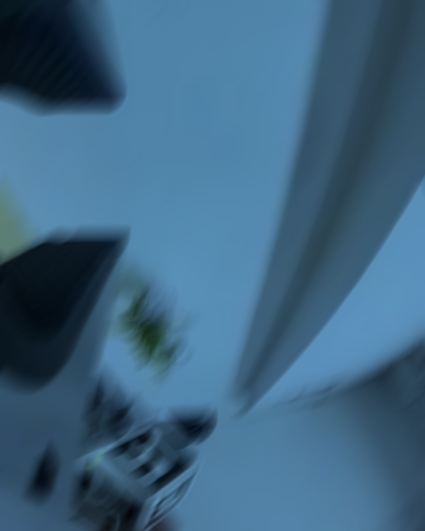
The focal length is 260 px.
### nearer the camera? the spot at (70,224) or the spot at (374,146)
the spot at (374,146)

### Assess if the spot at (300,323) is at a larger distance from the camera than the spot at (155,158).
yes

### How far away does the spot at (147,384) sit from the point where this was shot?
170.8cm

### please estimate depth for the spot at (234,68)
31.1cm

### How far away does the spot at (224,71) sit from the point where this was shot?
31.5cm

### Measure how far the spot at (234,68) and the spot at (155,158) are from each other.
20.9cm

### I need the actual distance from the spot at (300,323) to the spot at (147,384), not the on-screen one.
115.7cm

